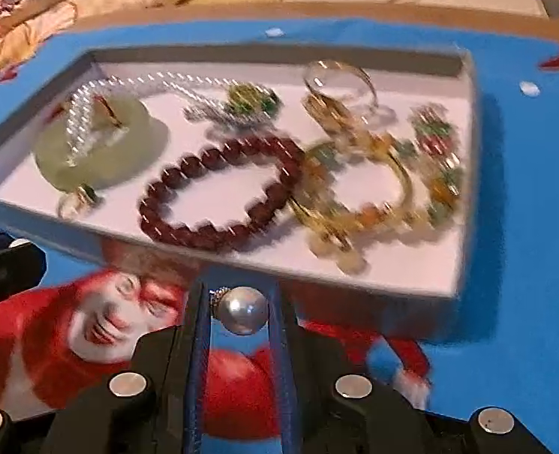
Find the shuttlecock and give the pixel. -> Shuttlecock not visible.
Find the tray and give the pixel. -> 383,289
